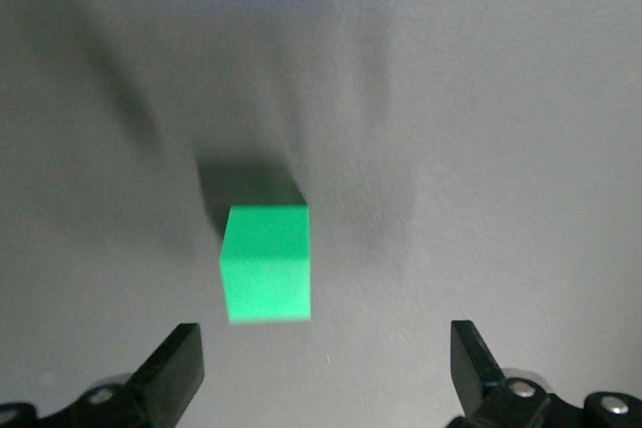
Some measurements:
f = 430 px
Question: Aligning with the green cube. Lateral correction? Vertical correction in millimetres?
Answer: Needs 25 millimeters left and 35 millimeters up to point at the green cube.

Question: find the forward offset of the green cube from the fingertips along the approach axis
Report lengths in millimetres.
Answer: Looks like 5 millimeters.

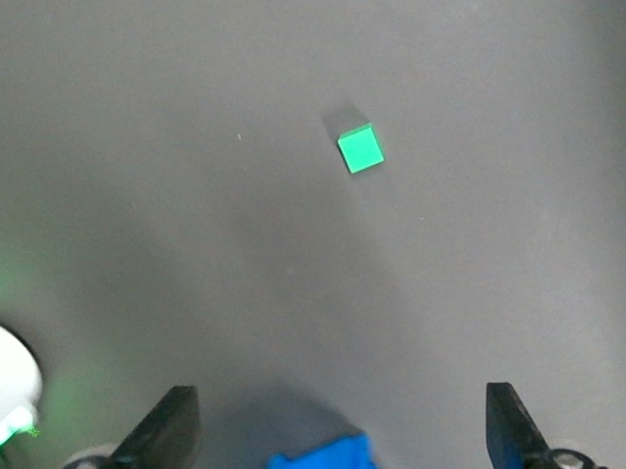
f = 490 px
Question: find the forward offset of the green cube from the fingertips along the approach axis
Report lengths in millimetres.
Answer: Looks like 354 millimeters.

